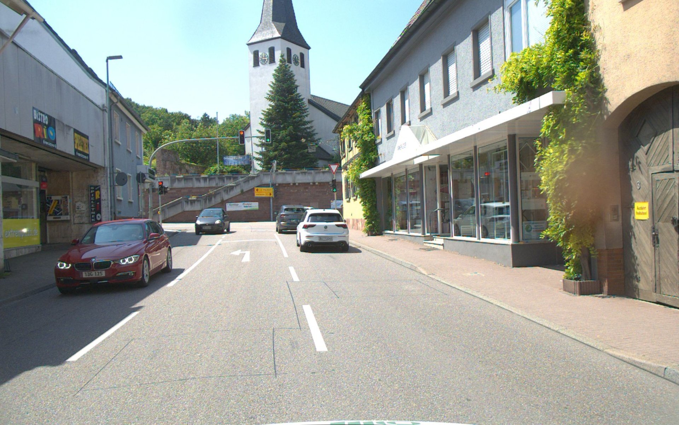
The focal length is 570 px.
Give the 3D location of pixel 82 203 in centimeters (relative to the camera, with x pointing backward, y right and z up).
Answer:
(-2560, -1177, 22)

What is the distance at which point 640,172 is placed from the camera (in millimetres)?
8871

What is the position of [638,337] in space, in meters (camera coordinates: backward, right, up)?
(-6.58, 3.38, -1.41)

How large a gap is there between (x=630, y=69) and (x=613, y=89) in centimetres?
47

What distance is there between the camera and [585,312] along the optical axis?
804cm

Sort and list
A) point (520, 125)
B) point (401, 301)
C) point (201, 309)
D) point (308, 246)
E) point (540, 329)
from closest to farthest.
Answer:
point (540, 329)
point (201, 309)
point (401, 301)
point (520, 125)
point (308, 246)

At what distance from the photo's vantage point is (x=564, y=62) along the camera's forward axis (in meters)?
9.63

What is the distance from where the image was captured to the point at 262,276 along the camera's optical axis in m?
12.9

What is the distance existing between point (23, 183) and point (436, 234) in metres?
14.4

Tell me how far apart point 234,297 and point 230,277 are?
10.3ft

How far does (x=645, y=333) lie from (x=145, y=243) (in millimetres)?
10226

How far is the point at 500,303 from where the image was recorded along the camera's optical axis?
29.9ft

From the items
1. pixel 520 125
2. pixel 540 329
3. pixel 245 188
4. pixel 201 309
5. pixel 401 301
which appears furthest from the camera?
pixel 245 188

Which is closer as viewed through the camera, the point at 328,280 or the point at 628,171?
the point at 628,171

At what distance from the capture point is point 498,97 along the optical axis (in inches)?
536

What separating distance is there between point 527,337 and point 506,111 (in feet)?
24.6

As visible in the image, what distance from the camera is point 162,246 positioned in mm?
14123

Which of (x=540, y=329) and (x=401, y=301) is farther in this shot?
(x=401, y=301)

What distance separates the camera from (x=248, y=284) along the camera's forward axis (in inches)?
460

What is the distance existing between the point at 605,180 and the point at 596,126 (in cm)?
87

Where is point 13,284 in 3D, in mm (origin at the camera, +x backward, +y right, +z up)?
(-13231, -7683, -1654)

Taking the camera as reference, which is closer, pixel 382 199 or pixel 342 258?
pixel 342 258

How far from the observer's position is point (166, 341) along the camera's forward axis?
6.84 m
